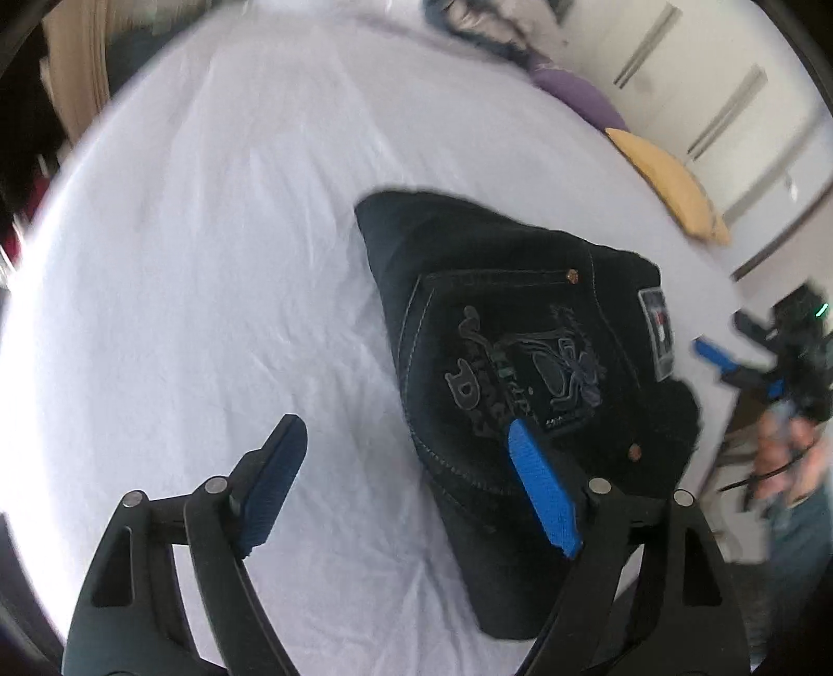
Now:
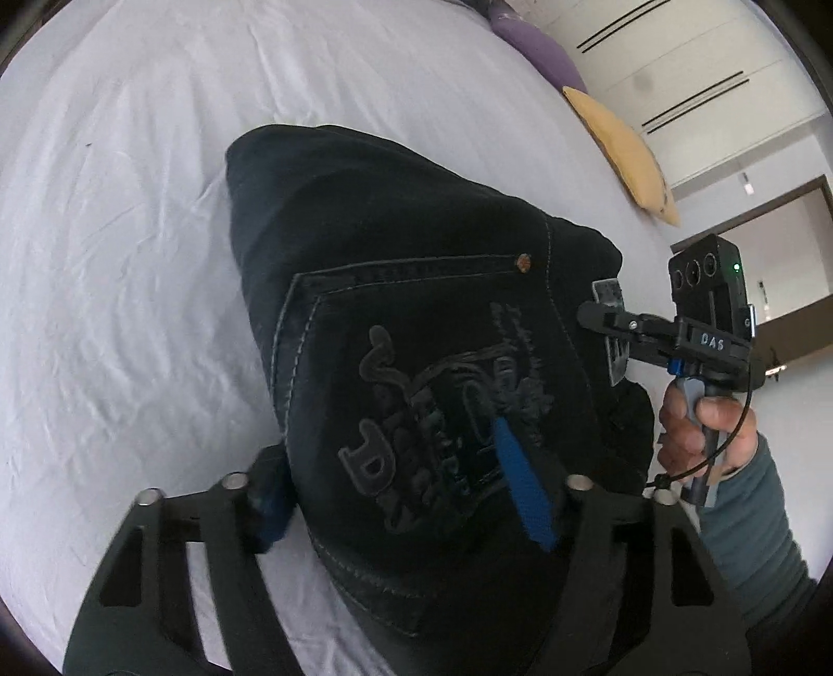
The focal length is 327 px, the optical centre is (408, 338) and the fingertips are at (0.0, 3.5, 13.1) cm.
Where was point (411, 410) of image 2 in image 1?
[490, 361]
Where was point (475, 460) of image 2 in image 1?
[542, 407]
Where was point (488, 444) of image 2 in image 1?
[557, 395]
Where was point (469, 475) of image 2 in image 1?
[538, 415]
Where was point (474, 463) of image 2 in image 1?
[541, 409]
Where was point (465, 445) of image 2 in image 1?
[535, 393]
